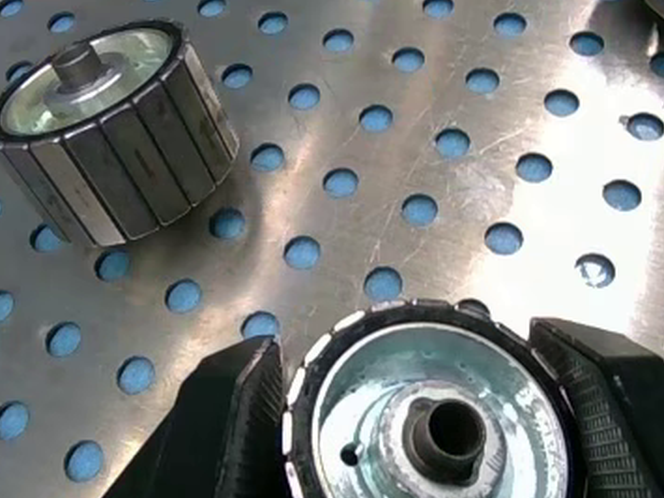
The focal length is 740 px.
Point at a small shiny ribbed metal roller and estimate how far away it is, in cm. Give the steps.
Position in the image: (116, 133)
Endpoints: (23, 185), (210, 86)
Size in pixels = √((210 − 23)² + (185 − 86)²) = 212 px
Physical size ≈ 3.3 cm
Depth = focal length × physical size / size in pixels = 740 × 3.3 / 212 = 11.5 cm
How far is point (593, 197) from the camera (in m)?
0.126
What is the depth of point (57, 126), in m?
0.113
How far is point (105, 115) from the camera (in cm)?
10.9
